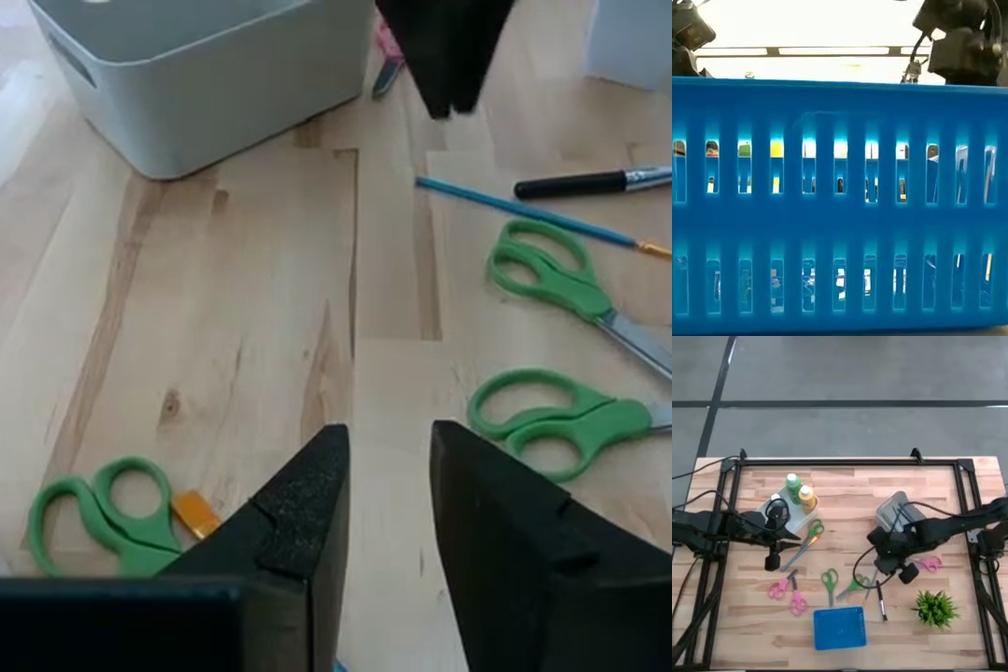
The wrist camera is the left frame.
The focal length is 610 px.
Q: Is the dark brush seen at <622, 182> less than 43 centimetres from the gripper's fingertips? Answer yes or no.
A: yes
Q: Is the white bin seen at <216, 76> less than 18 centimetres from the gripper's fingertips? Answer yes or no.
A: no
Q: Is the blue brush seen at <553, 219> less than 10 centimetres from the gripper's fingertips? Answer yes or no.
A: no
